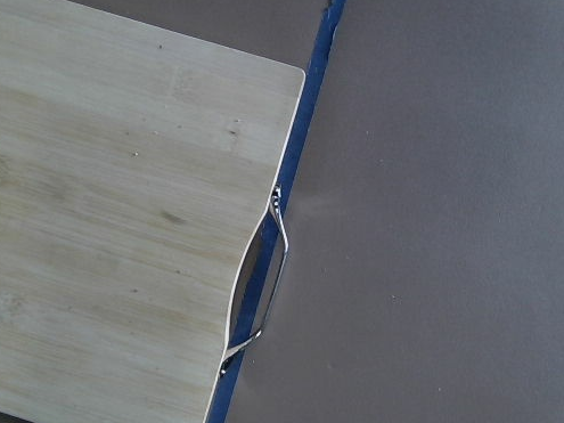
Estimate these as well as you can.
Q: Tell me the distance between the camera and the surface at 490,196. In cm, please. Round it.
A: 31 cm
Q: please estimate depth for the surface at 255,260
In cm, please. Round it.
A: 31 cm
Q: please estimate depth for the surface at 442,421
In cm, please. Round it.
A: 31 cm
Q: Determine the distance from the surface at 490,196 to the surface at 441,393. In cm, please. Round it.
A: 12 cm
